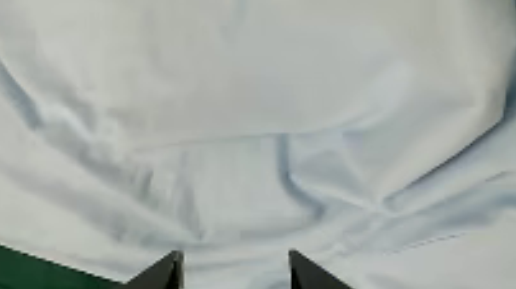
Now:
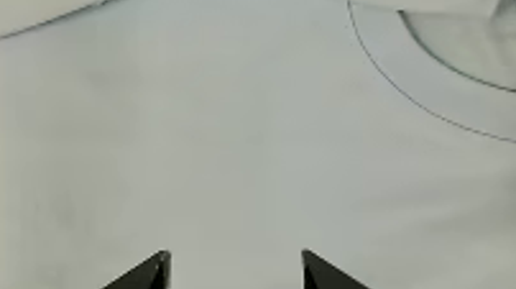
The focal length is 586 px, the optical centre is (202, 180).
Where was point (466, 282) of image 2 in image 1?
out of view
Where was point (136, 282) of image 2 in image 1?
on the gripper
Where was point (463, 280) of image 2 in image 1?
out of view
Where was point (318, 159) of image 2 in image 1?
out of view
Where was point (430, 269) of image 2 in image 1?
out of view
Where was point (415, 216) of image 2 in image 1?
out of view
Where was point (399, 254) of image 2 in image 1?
out of view
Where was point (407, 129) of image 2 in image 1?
out of view
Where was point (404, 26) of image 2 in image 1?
out of view
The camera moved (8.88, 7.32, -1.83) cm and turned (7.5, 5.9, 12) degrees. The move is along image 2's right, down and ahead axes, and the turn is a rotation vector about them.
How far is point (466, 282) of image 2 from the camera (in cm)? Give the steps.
Match in image 1: out of view, so can't triangulate
Estimated depth ≈ 31.7 cm
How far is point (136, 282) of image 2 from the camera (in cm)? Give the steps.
Match in image 1: it moves with the camera, so can't triangulate
Estimated depth ≈ 14.3 cm
